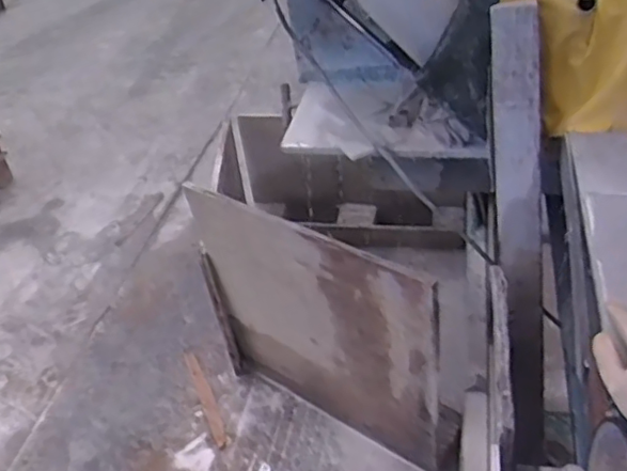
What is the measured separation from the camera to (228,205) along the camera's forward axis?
116.9 centimetres

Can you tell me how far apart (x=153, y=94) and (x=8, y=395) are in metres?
1.466

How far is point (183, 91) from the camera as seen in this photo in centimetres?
274.9

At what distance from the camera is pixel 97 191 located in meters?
2.238

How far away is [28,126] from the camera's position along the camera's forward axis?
2.563 metres

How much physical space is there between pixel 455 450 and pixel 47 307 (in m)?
1.217

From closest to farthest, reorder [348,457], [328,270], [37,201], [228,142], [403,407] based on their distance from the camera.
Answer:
[328,270] → [403,407] → [348,457] → [228,142] → [37,201]

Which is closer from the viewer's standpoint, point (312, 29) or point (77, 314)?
point (312, 29)

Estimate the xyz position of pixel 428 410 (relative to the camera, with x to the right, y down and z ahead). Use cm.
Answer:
(21.9, 33.2, 119.9)

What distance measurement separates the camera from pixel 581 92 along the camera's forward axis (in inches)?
35.90

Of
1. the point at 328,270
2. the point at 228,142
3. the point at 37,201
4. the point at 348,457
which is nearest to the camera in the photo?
the point at 328,270

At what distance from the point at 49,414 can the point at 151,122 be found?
4.658 feet

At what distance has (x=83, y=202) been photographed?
7.196ft

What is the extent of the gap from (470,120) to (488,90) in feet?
0.212

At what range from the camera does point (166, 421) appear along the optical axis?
1.529 meters

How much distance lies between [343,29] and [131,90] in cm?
175.9

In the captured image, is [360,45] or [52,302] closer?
[360,45]

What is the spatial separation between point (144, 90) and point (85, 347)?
1333mm

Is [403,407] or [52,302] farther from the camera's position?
[52,302]

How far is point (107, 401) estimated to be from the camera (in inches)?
61.51

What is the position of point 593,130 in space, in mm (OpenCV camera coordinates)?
(419, -157, 945)

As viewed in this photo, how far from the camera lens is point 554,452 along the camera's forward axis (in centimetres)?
134.8

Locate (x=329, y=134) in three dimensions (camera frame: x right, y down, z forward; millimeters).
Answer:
(28, -176, 1111)
